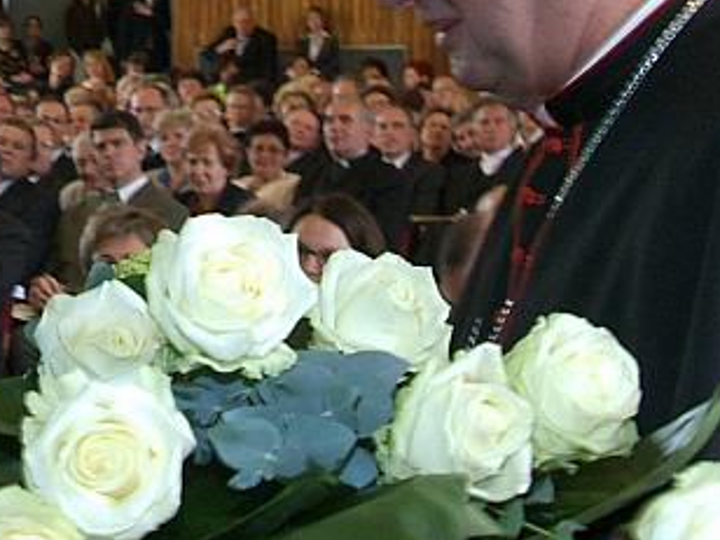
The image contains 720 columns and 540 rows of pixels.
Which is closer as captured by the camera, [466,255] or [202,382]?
[202,382]

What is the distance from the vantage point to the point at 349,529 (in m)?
1.29

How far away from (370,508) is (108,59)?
19549mm

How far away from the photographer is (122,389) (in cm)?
128

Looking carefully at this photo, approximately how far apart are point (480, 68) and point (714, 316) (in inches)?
22.6

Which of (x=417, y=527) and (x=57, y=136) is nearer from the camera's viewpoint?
(x=417, y=527)

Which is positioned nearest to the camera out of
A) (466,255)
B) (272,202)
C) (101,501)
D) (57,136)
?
(101,501)

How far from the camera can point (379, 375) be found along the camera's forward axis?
1.38m

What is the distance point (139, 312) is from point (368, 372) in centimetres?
17

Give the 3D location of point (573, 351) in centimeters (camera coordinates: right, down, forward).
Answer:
(15, 6, 138)

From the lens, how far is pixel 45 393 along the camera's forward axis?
133 centimetres

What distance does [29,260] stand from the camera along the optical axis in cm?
817

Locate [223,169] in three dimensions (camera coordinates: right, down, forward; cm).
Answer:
(-66, -49, 929)

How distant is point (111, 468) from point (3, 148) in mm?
8674

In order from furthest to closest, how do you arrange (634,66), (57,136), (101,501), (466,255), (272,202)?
(57,136), (272,202), (466,255), (634,66), (101,501)

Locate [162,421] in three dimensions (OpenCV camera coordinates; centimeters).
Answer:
(-13, 10, 128)

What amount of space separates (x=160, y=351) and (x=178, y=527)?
0.43ft

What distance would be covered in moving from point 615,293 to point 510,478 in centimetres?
74

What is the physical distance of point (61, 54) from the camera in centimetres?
1957

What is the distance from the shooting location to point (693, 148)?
2.02 meters

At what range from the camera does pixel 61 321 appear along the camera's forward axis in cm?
139

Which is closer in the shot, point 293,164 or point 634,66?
point 634,66

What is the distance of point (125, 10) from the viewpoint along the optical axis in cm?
2148
